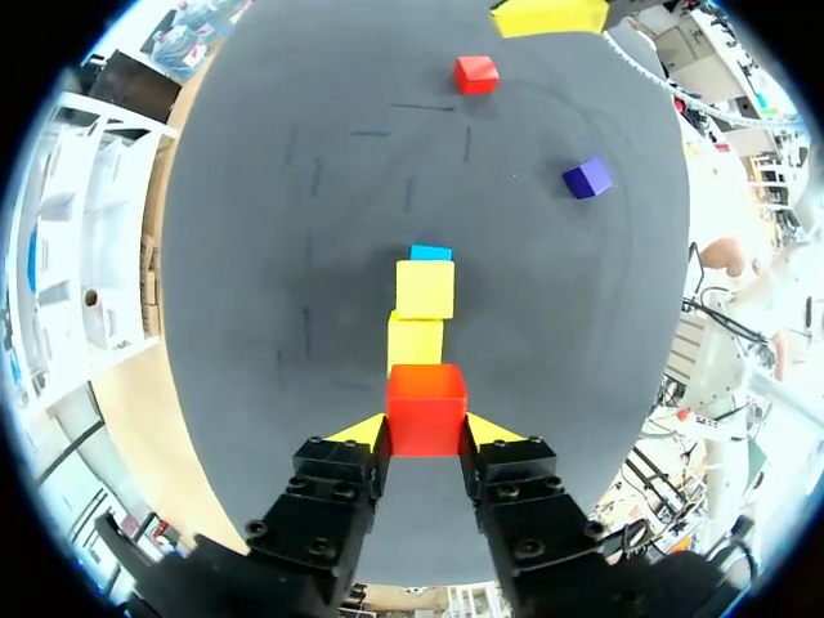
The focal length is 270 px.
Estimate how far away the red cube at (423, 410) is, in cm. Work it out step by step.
Actual size: about 3.1 cm
Opposite edges: (386, 410), (466, 410)
Size in the image = 466 - 386 = 80 px
Depth = focal length * actual size / size in the image = 270 * 3.1 / 80 = 10.5 cm
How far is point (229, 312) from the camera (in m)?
0.225
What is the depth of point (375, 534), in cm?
30.5
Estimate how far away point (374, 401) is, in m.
0.253
